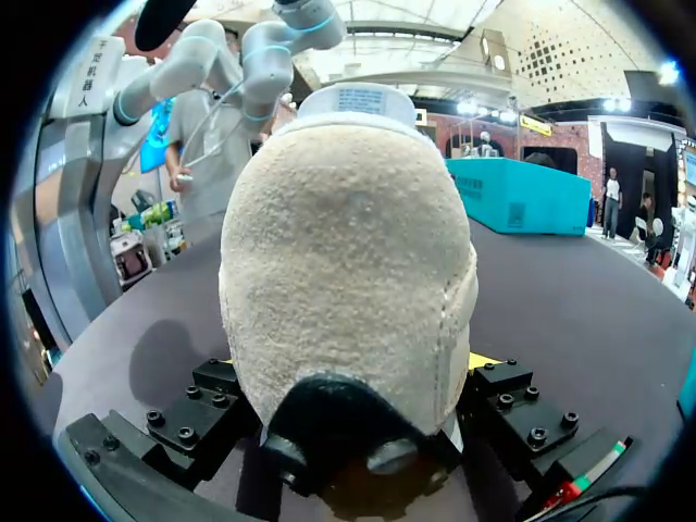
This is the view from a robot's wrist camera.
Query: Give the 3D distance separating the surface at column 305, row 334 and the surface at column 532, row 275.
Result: 10.9 inches
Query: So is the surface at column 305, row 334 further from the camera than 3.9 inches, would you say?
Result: No
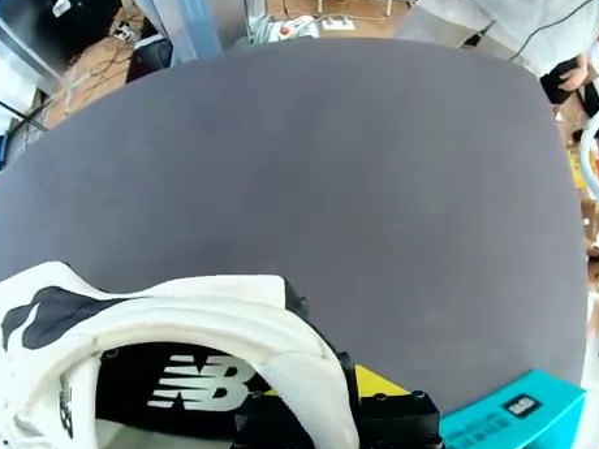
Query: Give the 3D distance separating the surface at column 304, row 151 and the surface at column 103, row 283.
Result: 13.5 inches
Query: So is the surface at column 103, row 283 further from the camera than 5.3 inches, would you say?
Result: Yes
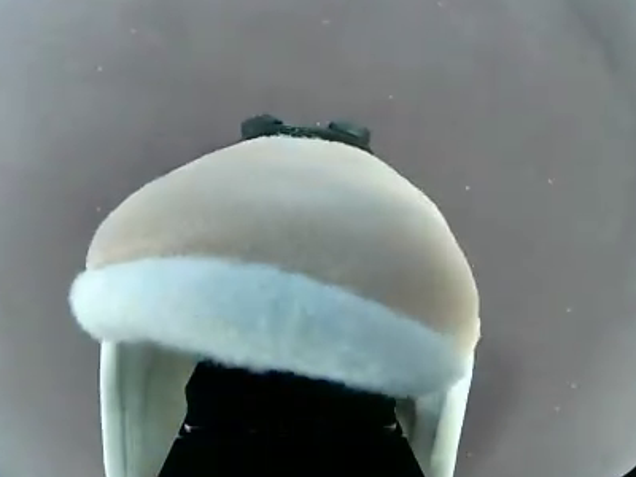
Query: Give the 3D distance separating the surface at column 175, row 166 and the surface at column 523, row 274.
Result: 6.8 inches
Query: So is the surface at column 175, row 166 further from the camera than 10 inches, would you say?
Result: No
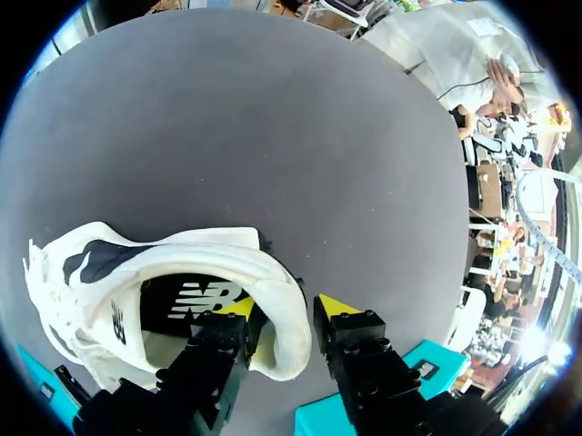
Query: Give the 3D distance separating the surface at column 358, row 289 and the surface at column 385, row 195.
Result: 5.1 inches
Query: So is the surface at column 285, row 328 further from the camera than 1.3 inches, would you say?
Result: Yes
